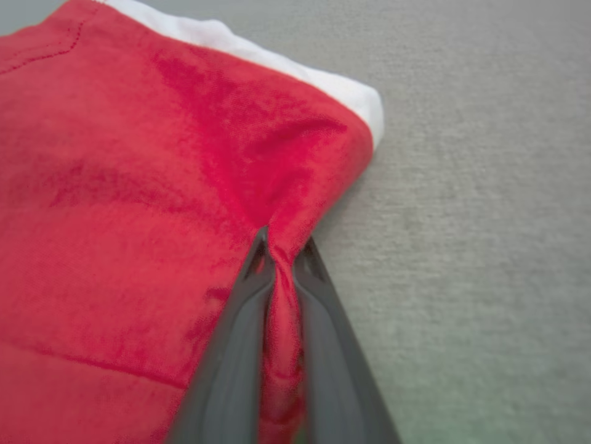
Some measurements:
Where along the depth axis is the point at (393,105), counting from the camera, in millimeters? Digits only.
135

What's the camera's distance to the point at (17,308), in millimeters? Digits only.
89

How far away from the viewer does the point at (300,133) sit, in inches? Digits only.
4.1

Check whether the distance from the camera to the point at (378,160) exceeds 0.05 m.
yep

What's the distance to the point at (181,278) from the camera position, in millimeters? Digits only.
93

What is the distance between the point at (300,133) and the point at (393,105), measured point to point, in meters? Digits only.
0.057

